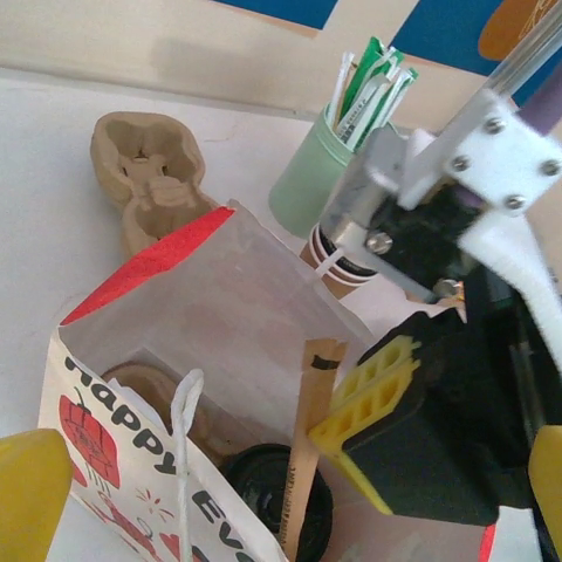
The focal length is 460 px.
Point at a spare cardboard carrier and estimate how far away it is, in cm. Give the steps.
Location: (150, 164)
Opposite edges: (104, 190), (201, 156)
Span in pixels = sqrt((201 - 104)^2 + (190 - 156)^2) = 103 px
True span: about 10.8 cm
Depth = focal length * true span / span in pixels = 460 * 10.8 / 103 = 48.2 cm
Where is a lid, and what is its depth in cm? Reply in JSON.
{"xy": [261, 498], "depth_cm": 30.6}
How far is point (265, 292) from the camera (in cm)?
27.7
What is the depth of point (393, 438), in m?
0.14
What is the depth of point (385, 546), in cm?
27.6
